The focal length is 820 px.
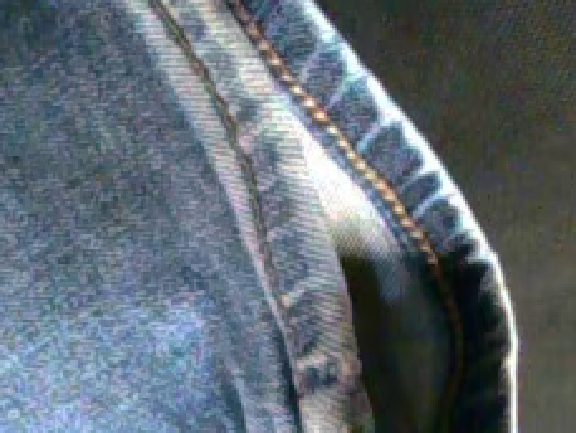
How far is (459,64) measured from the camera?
0.418ft

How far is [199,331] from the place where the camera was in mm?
130

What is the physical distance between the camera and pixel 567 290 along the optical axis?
0.152m

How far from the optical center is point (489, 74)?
0.417ft

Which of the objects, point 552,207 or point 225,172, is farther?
point 552,207

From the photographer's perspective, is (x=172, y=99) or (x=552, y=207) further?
(x=552, y=207)

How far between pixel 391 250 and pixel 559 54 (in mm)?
38

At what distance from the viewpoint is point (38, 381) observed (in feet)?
0.471

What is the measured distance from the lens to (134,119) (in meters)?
0.122

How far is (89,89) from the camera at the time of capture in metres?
0.122

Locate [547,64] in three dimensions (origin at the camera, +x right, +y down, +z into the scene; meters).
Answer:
(0.038, -0.022, 0.124)

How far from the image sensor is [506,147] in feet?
0.443

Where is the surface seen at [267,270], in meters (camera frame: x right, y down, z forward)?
(-0.003, 0.008, 0.121)

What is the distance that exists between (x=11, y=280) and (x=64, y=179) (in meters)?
0.022

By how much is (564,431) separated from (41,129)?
0.127 metres

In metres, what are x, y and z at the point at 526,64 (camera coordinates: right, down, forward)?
(0.035, -0.023, 0.125)

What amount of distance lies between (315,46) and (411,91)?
2.2 centimetres

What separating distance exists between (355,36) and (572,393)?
9.1cm

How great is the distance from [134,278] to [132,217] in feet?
0.033

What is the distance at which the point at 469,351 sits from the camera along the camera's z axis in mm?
127
